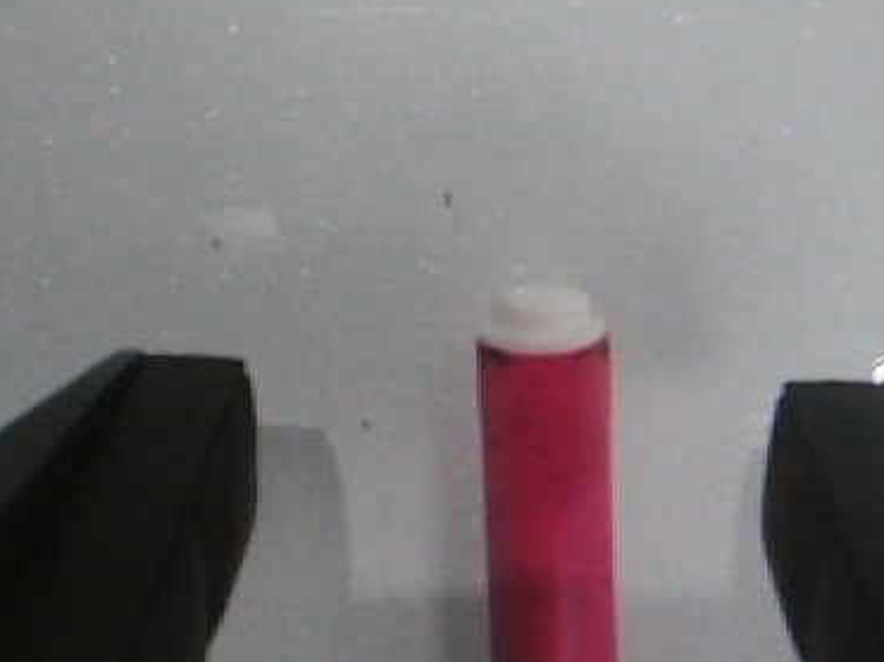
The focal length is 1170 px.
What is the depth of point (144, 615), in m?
0.078
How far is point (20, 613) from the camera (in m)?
0.077
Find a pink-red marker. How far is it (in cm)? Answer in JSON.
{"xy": [542, 348], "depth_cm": 14.0}
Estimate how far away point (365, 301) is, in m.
0.148
